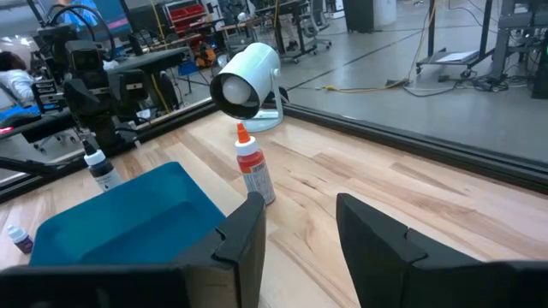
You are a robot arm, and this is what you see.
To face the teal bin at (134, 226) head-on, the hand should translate 0.223 metres to the left and 0.190 metres down.
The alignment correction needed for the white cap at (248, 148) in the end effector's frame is 0.044 metres to the left and 0.058 metres down.
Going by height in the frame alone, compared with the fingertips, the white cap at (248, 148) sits higher.
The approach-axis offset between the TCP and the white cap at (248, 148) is 0.232 metres.
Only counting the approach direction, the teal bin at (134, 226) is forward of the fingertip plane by 0.256 metres.
